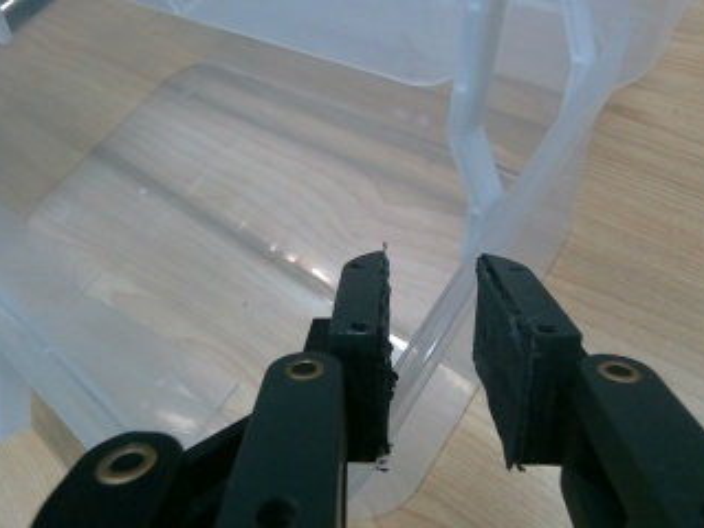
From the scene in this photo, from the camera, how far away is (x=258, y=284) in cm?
24.8

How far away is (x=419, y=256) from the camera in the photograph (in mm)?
229

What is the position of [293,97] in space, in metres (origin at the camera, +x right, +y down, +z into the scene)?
(-0.037, -0.108, 0.315)

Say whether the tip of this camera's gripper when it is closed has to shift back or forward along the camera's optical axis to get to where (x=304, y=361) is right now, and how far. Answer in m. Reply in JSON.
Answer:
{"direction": "back", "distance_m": 0.038}

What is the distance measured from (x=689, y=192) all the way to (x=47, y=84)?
46.9cm

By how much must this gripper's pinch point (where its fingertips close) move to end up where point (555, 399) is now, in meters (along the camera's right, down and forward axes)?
(0.014, 0.015, -0.039)

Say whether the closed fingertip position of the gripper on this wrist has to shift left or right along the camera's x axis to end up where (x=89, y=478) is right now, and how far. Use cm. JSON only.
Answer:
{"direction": "left", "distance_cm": 4.8}

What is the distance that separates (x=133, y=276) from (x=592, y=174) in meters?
0.249

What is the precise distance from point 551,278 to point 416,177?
0.291ft

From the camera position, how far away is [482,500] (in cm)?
17.1

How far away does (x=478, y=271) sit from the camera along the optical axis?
0.325 feet

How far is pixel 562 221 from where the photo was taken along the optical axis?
211mm

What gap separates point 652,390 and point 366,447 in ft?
0.146

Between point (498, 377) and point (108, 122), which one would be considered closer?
point (498, 377)

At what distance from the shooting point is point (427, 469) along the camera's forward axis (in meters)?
0.182

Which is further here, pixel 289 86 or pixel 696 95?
pixel 289 86

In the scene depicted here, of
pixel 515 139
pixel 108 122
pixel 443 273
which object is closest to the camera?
pixel 443 273

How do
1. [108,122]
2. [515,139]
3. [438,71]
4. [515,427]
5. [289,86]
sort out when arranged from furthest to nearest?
[108,122]
[289,86]
[438,71]
[515,139]
[515,427]

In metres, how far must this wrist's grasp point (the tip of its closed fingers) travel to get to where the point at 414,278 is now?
0.113

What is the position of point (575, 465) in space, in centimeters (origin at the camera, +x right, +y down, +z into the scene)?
(3.4, 3.1, 7.0)

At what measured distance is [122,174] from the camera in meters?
0.325

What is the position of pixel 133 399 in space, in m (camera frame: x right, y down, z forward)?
(-0.103, 0.065, 0.236)

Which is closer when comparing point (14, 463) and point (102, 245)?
point (14, 463)

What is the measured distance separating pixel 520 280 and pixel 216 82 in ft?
1.042

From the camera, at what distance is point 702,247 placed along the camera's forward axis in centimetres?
19.1

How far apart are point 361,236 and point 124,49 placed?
11.84 inches

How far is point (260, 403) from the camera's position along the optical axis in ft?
0.213
